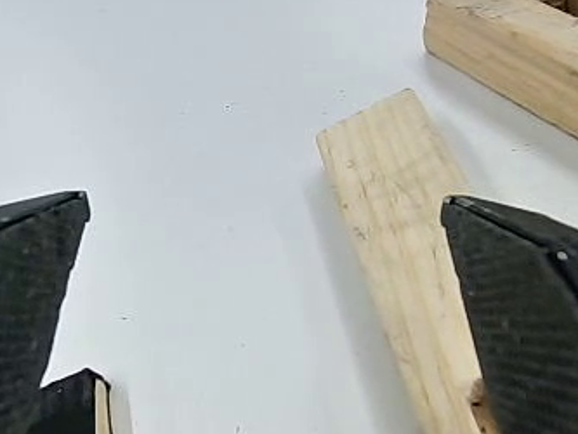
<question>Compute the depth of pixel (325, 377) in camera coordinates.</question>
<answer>It's about 15.0 centimetres away.</answer>
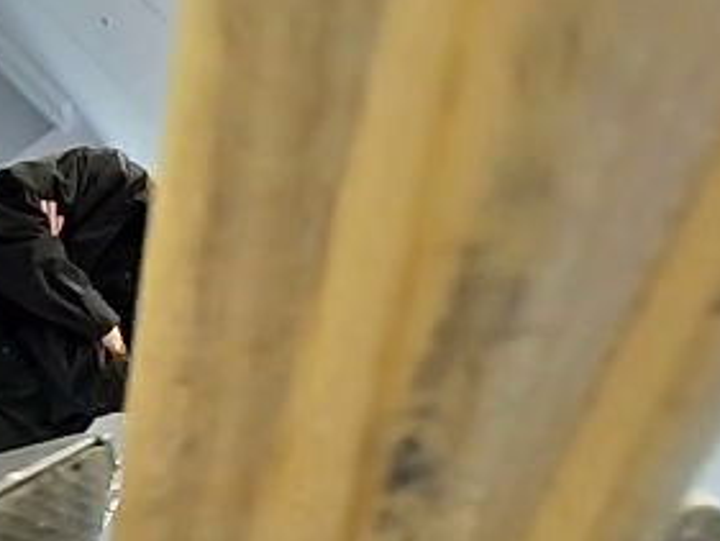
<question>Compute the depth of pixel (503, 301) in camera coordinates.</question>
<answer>It's about 5.5 centimetres away.</answer>
